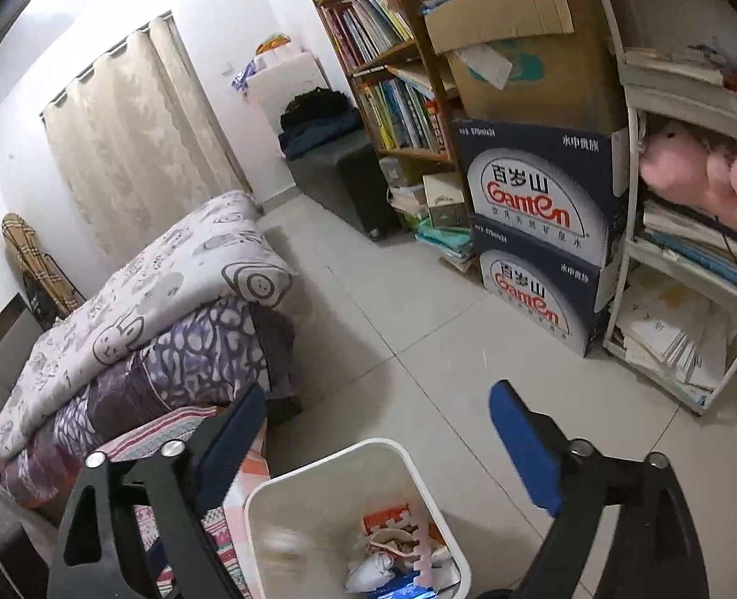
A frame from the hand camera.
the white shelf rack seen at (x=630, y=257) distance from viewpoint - 375 mm
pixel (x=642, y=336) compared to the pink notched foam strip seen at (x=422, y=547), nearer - The pink notched foam strip seen at (x=422, y=547)
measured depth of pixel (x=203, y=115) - 1827 mm
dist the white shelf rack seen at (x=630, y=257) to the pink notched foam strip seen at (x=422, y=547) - 580 mm
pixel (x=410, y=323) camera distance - 858 mm
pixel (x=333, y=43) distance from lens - 780 mm
